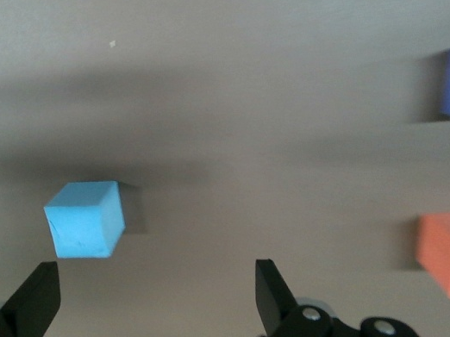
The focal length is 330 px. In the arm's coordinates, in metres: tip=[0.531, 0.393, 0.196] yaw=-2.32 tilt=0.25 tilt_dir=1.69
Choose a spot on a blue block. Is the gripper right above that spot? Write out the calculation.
Blue block: at (84, 215)
Going straight down, the gripper lands at: (197, 145)
Offset right in the picture: about -0.105 m
Offset up in the picture: about -0.056 m
Picture right, in the arm's axes = (cos(yaw), sin(yaw)) = (cos(-2.32), sin(-2.32)) = (-0.681, -0.732)
Picture up, in the arm's axes = (-sin(yaw), cos(yaw)) = (0.732, -0.681)
Move = offset right * picture right + offset up * picture up = -0.105 * (-0.681, -0.732) + (-0.056) * (0.732, -0.681) = (0.031, 0.115) m
New position = tip + move = (0.531, 0.393) + (0.031, 0.115) = (0.562, 0.508) m
Distance to move = sqrt(0.031^2 + 0.115^2) = 0.119 m
Lined up (within 0.02 m)? 0.119 >= 0.02, so no
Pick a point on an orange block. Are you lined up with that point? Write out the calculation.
Orange block: at (434, 245)
Going straight down, the gripper lands at: (197, 145)
Offset right in the picture: about 0.238 m
Offset up in the picture: about -0.089 m
Picture right, in the arm's axes = (cos(yaw), sin(yaw)) = (cos(-2.32), sin(-2.32)) = (-0.681, -0.732)
Picture up, in the arm's axes = (-sin(yaw), cos(yaw)) = (0.732, -0.681)
Move = offset right * picture right + offset up * picture up = 0.238 * (-0.681, -0.732) + (-0.089) * (0.732, -0.681) = (-0.227, -0.114) m
New position = tip + move = (0.531, 0.393) + (-0.227, -0.114) = (0.304, 0.279) m
Distance to move = sqrt((-0.227)^2 + (-0.114)^2) = 0.254 m
Lined up (within 0.02 m)? 0.254 >= 0.02, so no
